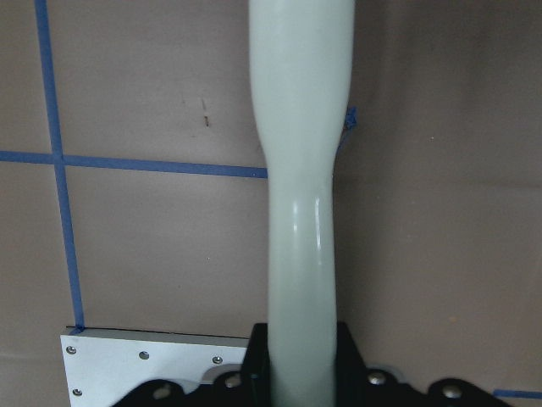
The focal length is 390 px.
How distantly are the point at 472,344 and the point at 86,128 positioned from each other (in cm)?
45.3

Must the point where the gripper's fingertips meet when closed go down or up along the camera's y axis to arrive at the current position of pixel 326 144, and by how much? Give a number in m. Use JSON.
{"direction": "up", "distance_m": 0.080}

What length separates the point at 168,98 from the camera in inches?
13.71

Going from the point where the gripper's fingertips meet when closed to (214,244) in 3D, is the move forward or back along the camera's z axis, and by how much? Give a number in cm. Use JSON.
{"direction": "forward", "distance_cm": 23.5}

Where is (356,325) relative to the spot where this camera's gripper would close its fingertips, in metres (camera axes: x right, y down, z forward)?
(0.077, 0.072, 0.264)

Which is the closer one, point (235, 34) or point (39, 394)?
point (235, 34)

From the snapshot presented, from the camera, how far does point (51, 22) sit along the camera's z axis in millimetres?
329

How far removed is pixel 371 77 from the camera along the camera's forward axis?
33.9 centimetres

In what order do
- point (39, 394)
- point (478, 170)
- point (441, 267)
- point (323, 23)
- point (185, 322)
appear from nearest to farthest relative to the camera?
point (323, 23), point (478, 170), point (441, 267), point (185, 322), point (39, 394)

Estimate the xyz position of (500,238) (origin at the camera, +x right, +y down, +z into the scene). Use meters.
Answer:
(0.224, 0.033, 0.387)

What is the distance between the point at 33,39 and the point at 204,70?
0.484ft

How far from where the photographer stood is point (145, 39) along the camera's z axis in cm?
33.2

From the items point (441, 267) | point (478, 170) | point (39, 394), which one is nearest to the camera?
point (478, 170)

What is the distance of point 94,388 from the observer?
450 millimetres

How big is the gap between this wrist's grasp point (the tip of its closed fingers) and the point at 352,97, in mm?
245

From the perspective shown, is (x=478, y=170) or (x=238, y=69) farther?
(x=478, y=170)

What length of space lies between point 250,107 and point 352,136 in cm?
9.6

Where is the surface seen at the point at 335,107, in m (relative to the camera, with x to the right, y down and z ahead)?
(0.024, -0.037, 0.149)

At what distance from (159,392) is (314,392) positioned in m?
0.057

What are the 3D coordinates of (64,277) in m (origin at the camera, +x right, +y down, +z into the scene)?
(-0.219, 0.076, 0.412)

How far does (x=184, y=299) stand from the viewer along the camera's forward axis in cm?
41.8

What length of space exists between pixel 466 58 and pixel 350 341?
0.957 feet

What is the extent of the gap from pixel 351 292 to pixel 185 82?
26.4 cm

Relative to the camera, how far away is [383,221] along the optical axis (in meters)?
0.383

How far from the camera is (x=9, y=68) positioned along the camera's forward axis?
34.2 cm

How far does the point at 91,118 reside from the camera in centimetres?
35.5

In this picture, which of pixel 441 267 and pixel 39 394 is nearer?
pixel 441 267
